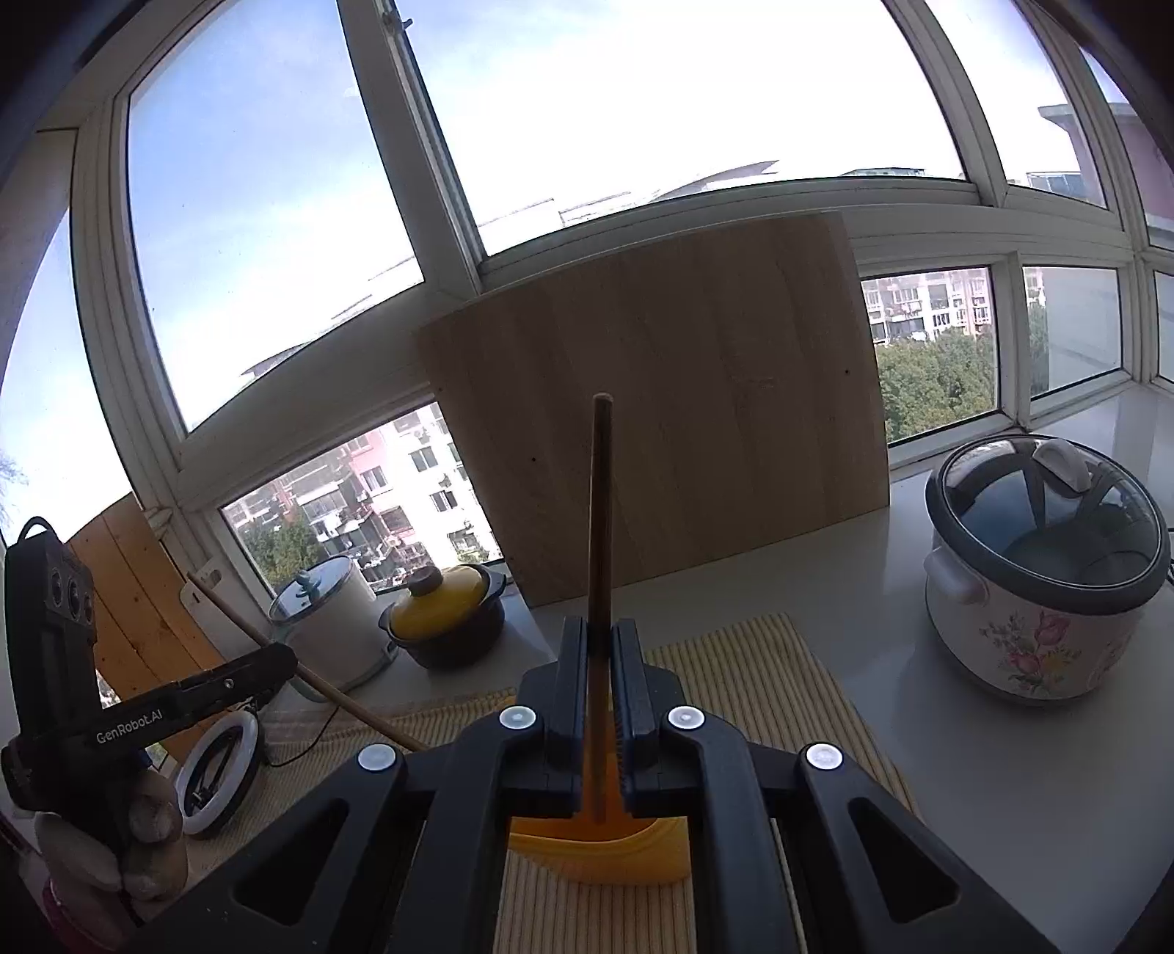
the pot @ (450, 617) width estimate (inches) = 5.6
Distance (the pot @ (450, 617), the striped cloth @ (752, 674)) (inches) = 14.1
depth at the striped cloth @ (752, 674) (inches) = 16.0
